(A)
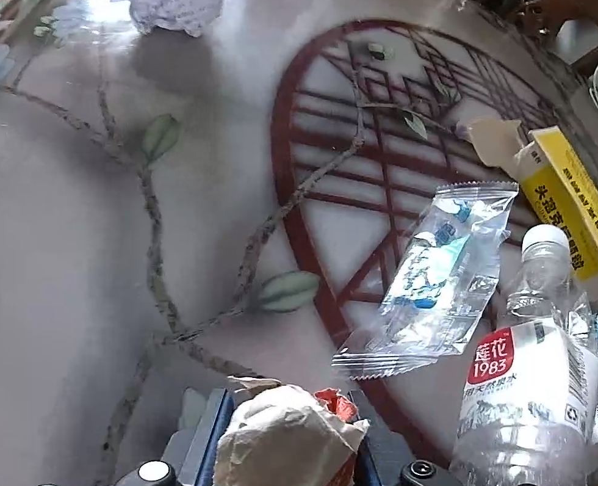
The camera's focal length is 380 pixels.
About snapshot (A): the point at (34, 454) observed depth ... 9 centimetres
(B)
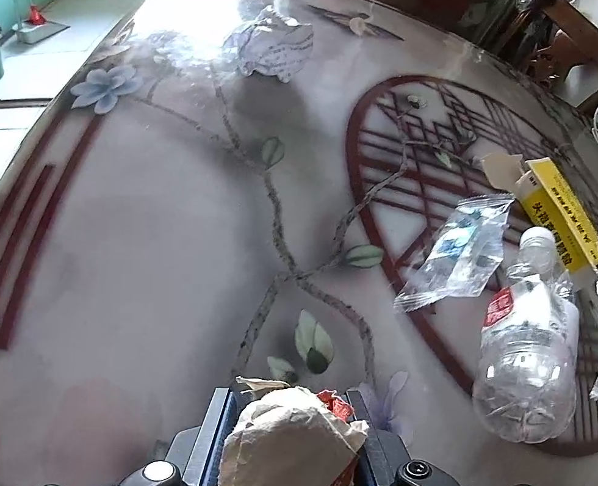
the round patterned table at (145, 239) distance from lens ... 19 centimetres
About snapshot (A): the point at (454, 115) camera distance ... 25 centimetres
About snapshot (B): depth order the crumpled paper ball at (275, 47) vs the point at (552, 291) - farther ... The crumpled paper ball at (275, 47)
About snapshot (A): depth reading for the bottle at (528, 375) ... 12 centimetres
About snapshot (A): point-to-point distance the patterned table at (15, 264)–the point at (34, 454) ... 8 centimetres
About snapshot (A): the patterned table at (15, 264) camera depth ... 12 centimetres
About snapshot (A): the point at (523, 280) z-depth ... 16 centimetres
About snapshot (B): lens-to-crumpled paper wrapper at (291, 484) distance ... 7 centimetres
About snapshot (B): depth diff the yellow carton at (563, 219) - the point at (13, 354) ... 12 centimetres
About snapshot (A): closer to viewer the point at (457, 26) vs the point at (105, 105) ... The point at (105, 105)
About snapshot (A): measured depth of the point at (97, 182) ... 15 centimetres
